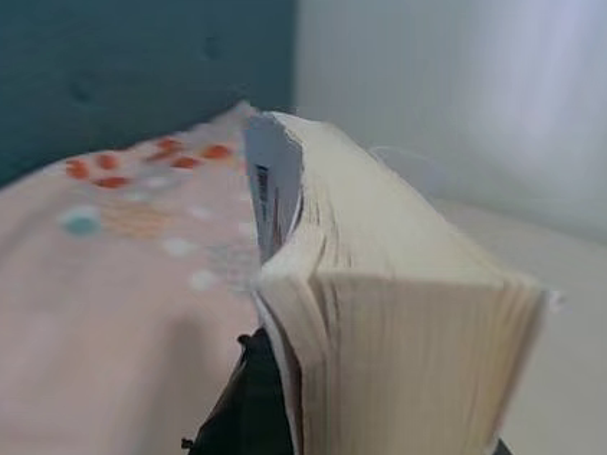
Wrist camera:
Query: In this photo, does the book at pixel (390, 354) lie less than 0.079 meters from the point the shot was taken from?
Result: yes
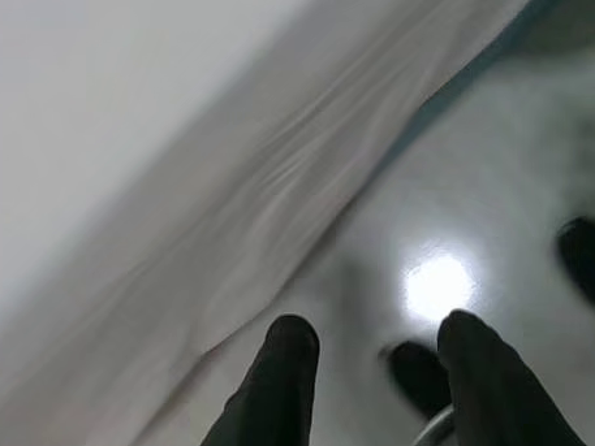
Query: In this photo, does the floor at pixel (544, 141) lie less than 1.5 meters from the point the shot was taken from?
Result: yes
